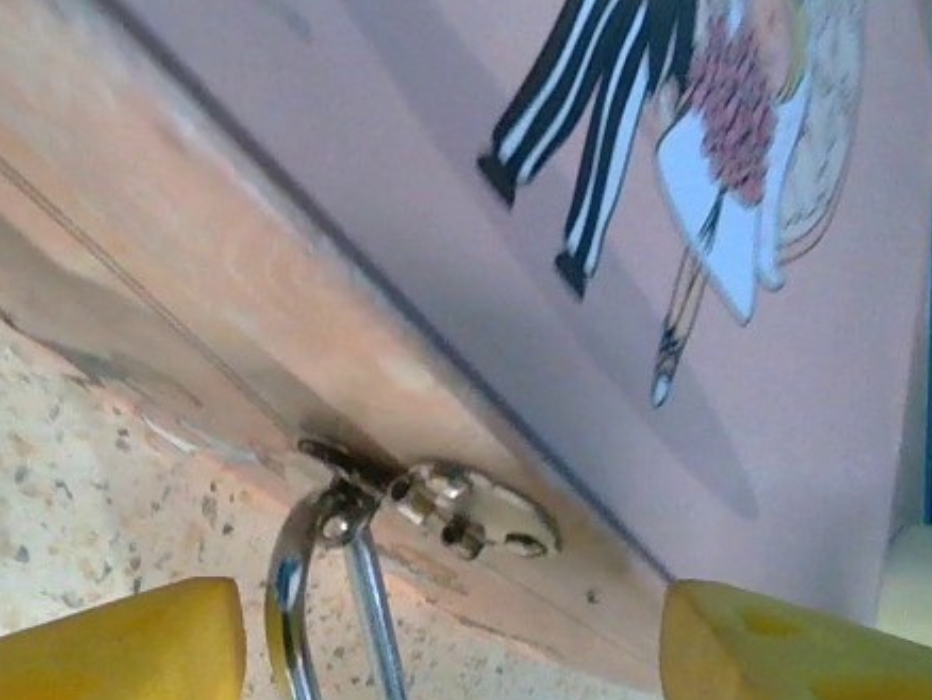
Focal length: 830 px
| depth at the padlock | 10.3 centimetres |
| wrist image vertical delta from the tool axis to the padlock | up: 0.3 centimetres |
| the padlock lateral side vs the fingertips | left |
